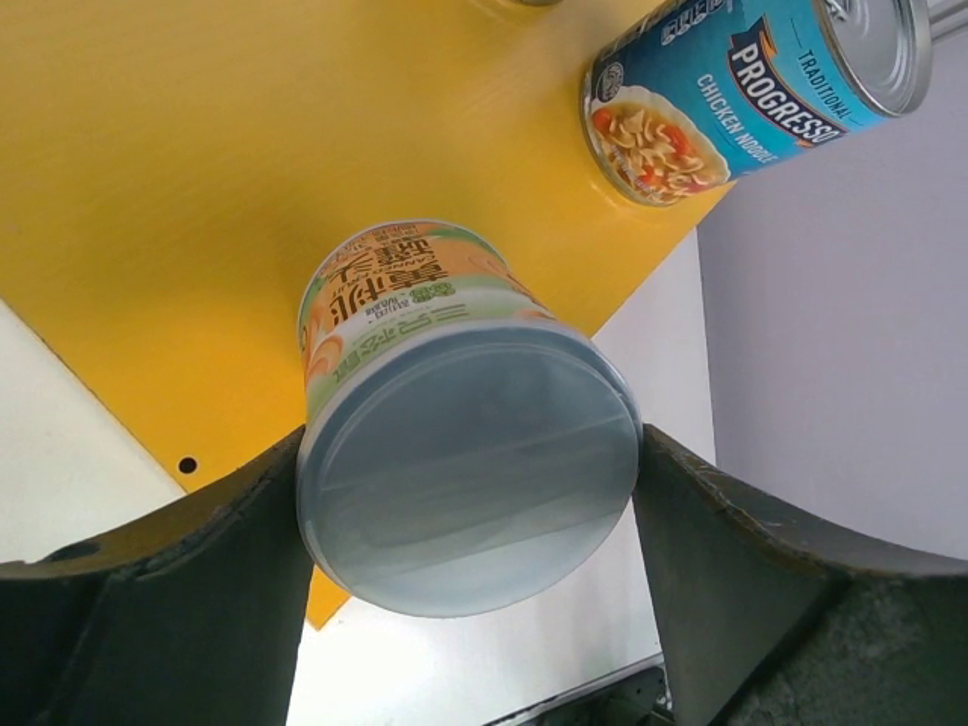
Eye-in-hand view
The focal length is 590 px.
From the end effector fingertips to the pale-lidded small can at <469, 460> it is 3.6 cm.
